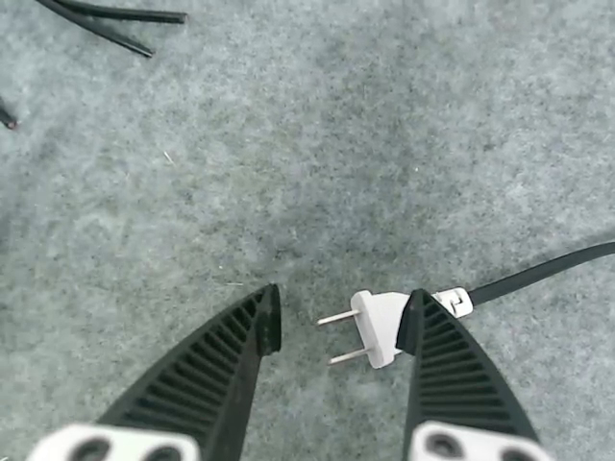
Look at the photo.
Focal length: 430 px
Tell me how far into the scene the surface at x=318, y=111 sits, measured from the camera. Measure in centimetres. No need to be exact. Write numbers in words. Seventeen centimetres
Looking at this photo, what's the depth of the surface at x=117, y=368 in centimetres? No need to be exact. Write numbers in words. Fifteen centimetres
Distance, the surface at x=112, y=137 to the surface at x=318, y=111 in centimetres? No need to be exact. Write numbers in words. Eight centimetres
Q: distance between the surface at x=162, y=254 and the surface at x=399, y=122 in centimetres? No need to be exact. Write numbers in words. Ten centimetres
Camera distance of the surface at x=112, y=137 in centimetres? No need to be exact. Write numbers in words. Sixteen centimetres
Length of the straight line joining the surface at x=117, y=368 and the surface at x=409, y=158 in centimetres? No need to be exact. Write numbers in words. Thirteen centimetres
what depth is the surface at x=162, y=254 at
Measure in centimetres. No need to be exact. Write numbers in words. Sixteen centimetres
